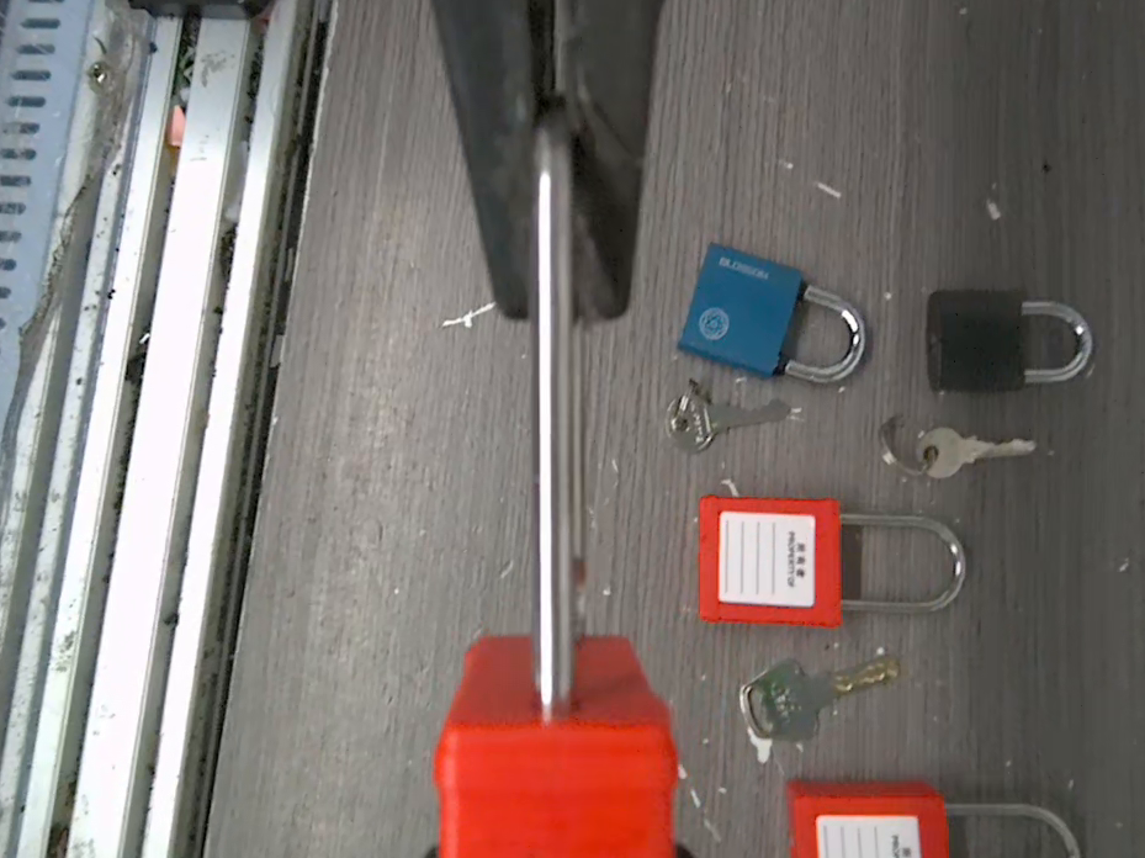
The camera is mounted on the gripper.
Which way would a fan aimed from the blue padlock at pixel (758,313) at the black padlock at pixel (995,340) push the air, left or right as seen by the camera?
right
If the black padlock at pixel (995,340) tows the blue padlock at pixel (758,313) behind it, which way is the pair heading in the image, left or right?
right
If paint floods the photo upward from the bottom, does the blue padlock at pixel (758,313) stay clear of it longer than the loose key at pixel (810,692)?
yes
